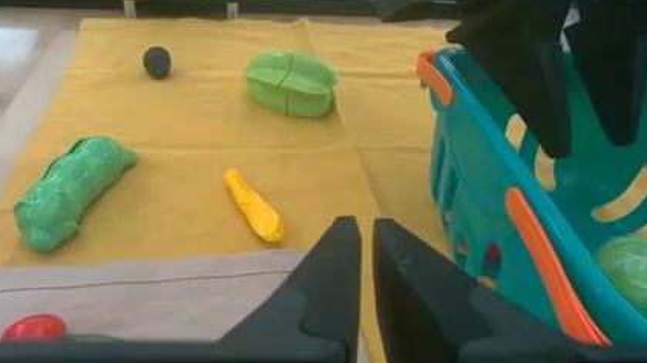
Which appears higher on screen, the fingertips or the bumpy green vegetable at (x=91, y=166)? the bumpy green vegetable at (x=91, y=166)
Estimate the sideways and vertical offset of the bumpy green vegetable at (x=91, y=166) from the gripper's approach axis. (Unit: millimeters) 141 mm to the left / 43 mm down
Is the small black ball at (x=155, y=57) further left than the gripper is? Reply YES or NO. YES
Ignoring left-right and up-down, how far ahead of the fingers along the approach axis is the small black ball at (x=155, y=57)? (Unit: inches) 12.5 in
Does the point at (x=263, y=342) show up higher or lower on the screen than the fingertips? lower
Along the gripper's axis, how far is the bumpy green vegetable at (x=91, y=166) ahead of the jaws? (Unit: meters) 0.171 m
